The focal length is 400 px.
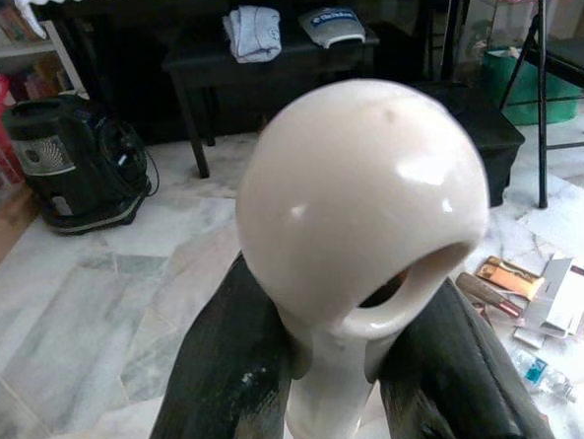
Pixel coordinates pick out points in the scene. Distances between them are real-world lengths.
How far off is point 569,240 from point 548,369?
1.445 ft

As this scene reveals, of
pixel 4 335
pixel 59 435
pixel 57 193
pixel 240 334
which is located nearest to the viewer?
pixel 240 334

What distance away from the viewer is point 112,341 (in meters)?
0.993

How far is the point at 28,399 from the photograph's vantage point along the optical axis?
0.903m

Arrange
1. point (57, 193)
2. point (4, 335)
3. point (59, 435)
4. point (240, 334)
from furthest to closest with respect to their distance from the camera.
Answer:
point (57, 193)
point (4, 335)
point (59, 435)
point (240, 334)

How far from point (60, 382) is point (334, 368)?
107.1 centimetres

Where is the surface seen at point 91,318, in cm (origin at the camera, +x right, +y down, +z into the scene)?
(-52.8, 25.9, 105.6)

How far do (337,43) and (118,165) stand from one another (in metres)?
0.779

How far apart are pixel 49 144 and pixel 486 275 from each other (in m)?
1.266

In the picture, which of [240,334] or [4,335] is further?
[4,335]

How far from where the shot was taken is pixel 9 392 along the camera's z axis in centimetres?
92.0

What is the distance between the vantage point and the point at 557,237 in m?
1.102

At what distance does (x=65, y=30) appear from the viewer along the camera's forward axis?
4.167 feet

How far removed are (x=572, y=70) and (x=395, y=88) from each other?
4.203 feet

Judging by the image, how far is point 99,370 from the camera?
3.069 ft

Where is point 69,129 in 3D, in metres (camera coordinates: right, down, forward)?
(-0.645, -0.261, 1.167)

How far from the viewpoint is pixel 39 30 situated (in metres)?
1.201

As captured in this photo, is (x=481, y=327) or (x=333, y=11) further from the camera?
(x=333, y=11)

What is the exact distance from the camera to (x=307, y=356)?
67 millimetres

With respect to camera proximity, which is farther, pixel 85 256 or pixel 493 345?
pixel 85 256

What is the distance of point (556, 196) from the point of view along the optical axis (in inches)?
48.49

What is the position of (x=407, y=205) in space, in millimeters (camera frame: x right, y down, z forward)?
(16, -2, 56)

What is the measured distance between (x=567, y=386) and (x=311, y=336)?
0.955 m
